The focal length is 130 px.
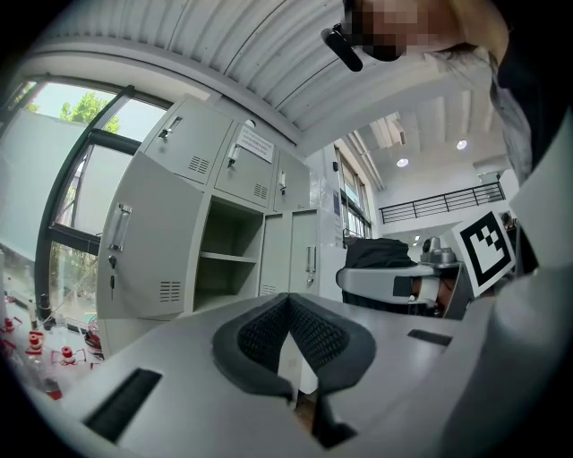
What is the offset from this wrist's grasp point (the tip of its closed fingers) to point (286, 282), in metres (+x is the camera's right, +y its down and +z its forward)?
(-0.010, 0.144, 0.373)

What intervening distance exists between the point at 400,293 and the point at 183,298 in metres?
0.52

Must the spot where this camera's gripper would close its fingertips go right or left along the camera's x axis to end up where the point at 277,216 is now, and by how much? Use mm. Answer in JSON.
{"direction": "left", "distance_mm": 45}

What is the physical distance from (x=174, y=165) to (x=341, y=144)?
4412 mm

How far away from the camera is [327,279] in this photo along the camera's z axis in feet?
2.51

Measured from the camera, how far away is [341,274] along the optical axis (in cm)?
13.9

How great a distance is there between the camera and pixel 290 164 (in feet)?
2.64

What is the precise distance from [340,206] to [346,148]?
2.64 metres

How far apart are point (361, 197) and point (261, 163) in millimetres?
4940

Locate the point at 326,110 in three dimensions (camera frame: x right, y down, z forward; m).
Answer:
(0.474, -1.421, 1.267)

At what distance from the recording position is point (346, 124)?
1205 mm

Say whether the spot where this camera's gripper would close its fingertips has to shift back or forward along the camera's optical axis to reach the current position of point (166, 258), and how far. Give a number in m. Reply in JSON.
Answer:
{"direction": "forward", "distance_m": 0.192}

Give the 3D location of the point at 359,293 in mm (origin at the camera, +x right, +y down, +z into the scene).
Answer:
(74, 66, 120)

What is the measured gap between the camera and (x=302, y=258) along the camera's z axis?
0.49 meters

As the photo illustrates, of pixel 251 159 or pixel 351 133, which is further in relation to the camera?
pixel 351 133

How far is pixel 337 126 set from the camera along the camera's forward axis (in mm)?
1251

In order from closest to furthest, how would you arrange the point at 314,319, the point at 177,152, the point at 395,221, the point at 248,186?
the point at 314,319 < the point at 177,152 < the point at 248,186 < the point at 395,221

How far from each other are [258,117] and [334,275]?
1760 mm

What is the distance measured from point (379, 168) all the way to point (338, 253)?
6048 millimetres

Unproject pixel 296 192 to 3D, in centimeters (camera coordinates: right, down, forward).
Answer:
(6.2, -22.3, 80.0)

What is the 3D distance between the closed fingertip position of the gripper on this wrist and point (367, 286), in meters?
0.07

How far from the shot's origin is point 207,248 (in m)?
0.76

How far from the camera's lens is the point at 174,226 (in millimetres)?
332

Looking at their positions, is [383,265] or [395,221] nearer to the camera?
[383,265]

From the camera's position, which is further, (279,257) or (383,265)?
(279,257)

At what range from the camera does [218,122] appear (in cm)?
49.9

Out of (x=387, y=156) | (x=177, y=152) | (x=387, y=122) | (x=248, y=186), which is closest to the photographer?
(x=177, y=152)
